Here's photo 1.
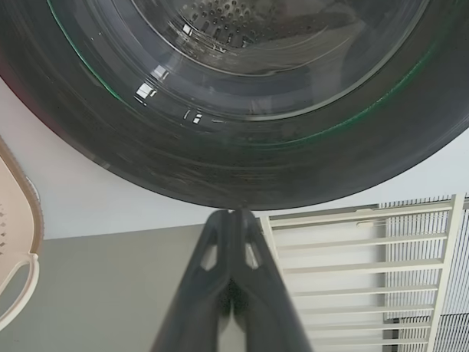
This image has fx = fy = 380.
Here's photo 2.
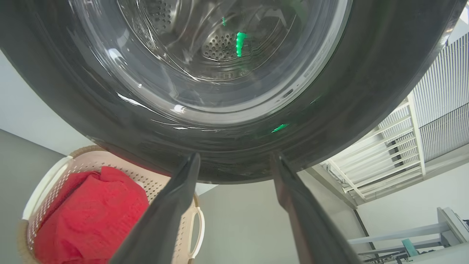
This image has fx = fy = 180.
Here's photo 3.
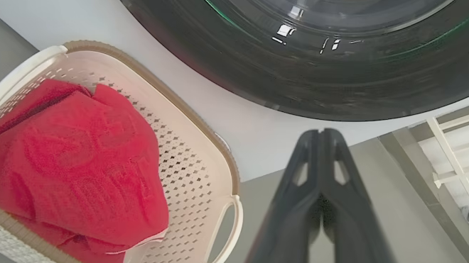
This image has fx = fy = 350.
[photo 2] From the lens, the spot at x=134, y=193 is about 35.6 centimeters away.
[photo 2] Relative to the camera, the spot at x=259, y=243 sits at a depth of 81.5 centimeters.
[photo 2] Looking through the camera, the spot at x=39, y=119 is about 37.2 centimeters away.
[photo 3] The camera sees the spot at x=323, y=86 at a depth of 39.7 centimeters.
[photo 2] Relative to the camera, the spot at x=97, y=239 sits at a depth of 29.8 centimeters.
